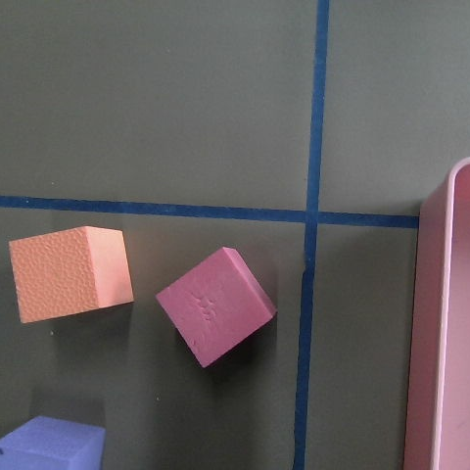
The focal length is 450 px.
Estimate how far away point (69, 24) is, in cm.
39.7
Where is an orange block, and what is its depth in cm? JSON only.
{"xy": [70, 271], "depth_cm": 32.4}
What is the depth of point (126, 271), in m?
0.379
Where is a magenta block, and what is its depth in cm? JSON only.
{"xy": [216, 304], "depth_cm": 32.0}
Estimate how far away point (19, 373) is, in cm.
38.5
